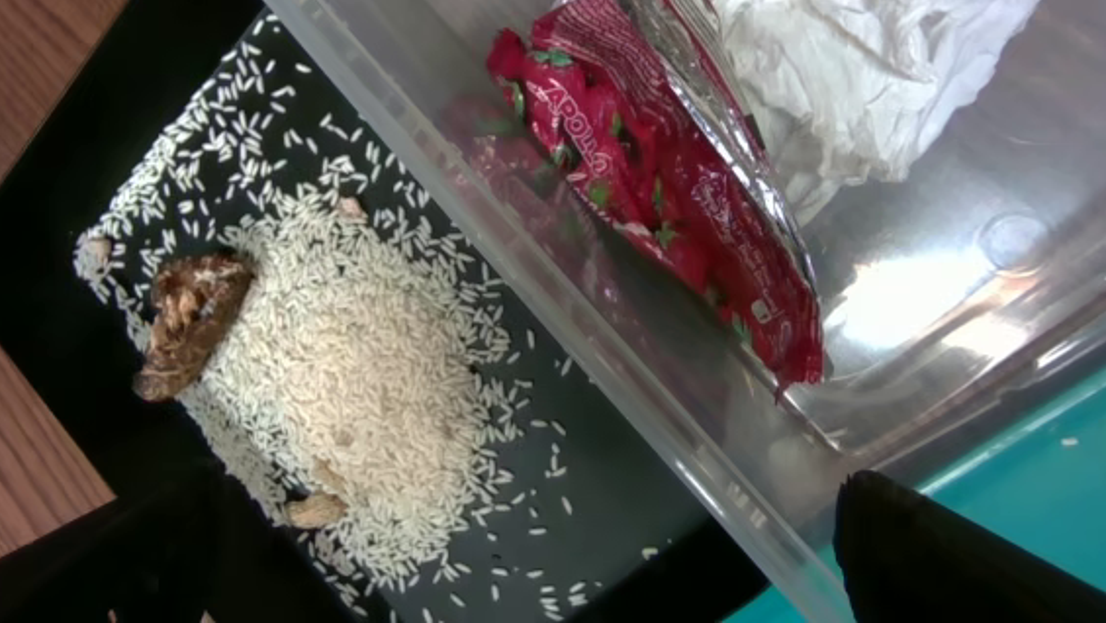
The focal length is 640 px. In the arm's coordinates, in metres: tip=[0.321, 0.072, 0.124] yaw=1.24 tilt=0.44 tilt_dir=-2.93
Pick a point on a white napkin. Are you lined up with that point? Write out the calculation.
White napkin: at (872, 8)
Going straight down, the gripper lands at: (621, 343)
Error right in the picture ~ 0.065 m
Error up in the picture ~ 0.096 m
Picture right, in the arm's axes = (cos(yaw), sin(yaw)) = (cos(1.24), sin(1.24)) = (0.325, 0.946)
Picture up, in the arm's axes = (-sin(yaw), cos(yaw)) = (-0.946, 0.325)
Move = error right * picture right + error up * picture up = 0.065 * (0.325, 0.946) + 0.096 * (-0.946, 0.325) = (-0.070, 0.093) m
New position = tip + move = (0.321, 0.072) + (-0.070, 0.093) = (0.251, 0.165) m
Length of the move = sqrt((-0.070)**2 + 0.093**2) = 0.116 m
Lined up (within 0.02 m)? 0.116 >= 0.02, so no
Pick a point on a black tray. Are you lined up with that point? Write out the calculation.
Black tray: at (192, 6)
Going straight down, the gripper lands at: (621, 343)
Error right in the picture ~ -0.151 m
Error up in the picture ~ 0.115 m
Picture right, in the arm's axes = (cos(yaw), sin(yaw)) = (cos(1.24), sin(1.24)) = (0.325, 0.946)
Picture up, in the arm's axes = (-sin(yaw), cos(yaw)) = (-0.946, 0.325)
Move = error right * picture right + error up * picture up = -0.151 * (0.325, 0.946) + 0.115 * (-0.946, 0.325) = (-0.158, -0.105) m
New position = tip + move = (0.321, 0.072) + (-0.158, -0.105) = (0.163, -0.033) m
Length of the move = sqrt((-0.158)**2 + (-0.105)**2) = 0.190 m
Lined up (within 0.02 m)? 0.190 >= 0.02, so no
